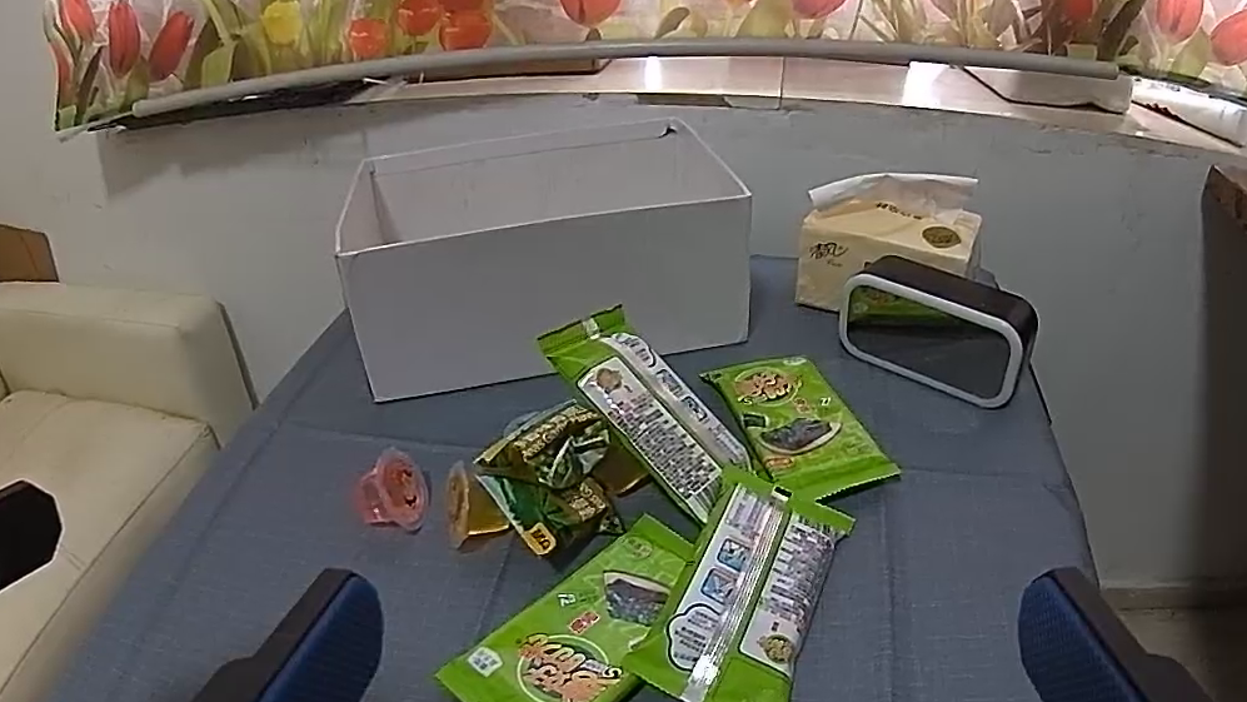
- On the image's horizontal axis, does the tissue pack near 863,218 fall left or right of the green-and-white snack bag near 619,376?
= right
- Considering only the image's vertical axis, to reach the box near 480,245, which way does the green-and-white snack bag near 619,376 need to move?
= up
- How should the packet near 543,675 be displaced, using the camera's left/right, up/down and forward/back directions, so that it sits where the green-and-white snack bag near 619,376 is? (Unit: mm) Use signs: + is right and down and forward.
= 27, -135, 106
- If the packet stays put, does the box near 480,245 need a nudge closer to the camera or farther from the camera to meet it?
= closer
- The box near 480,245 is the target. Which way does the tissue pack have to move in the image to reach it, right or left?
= left
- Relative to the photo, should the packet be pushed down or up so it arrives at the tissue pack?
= up
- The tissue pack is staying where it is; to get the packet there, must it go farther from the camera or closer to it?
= farther
